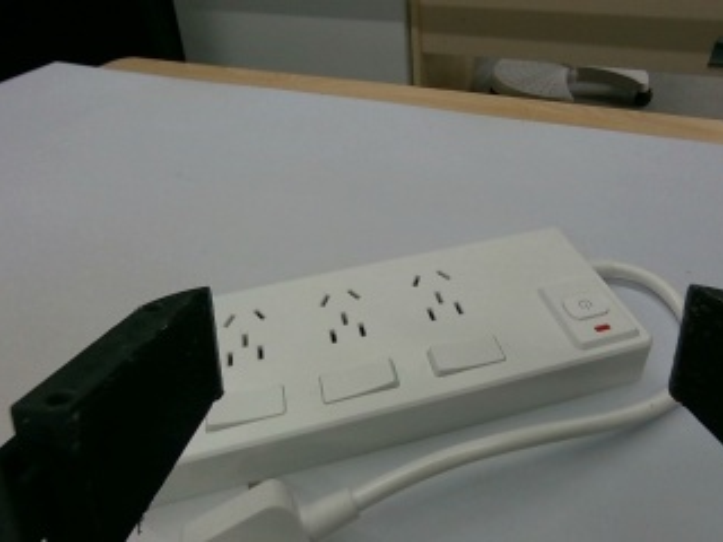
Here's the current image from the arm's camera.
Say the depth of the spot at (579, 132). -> About 38.2 cm
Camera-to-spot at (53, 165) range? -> About 43.1 cm
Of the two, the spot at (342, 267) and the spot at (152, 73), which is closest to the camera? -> The spot at (342, 267)
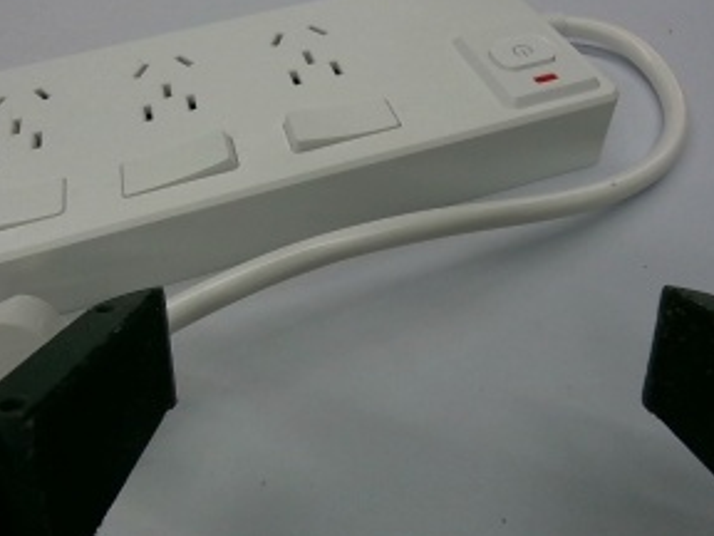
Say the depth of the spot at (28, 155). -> About 14.6 cm
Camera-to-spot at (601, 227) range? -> About 15.1 cm
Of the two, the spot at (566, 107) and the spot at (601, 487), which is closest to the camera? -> The spot at (601, 487)
